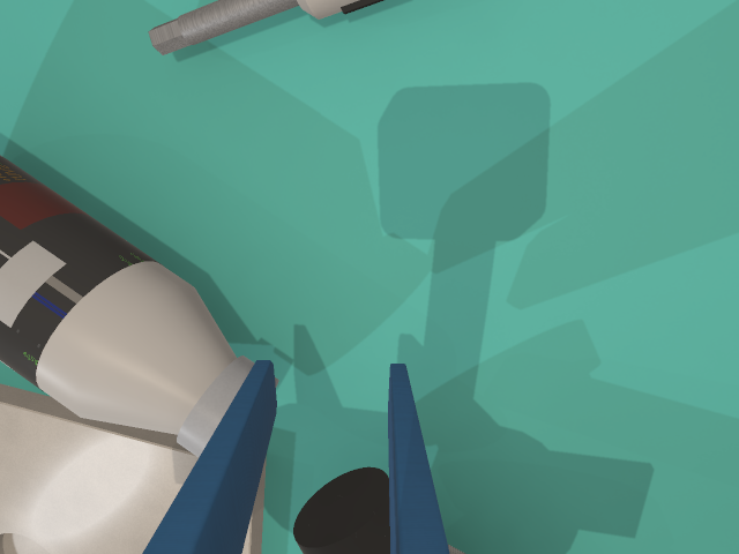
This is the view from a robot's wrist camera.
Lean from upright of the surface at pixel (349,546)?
about 68 degrees
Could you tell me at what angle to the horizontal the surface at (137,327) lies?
about 55 degrees
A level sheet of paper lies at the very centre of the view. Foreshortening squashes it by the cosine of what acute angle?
about 20 degrees
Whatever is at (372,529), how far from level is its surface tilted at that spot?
about 49 degrees
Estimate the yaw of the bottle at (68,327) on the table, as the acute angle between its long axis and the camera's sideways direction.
about 31 degrees
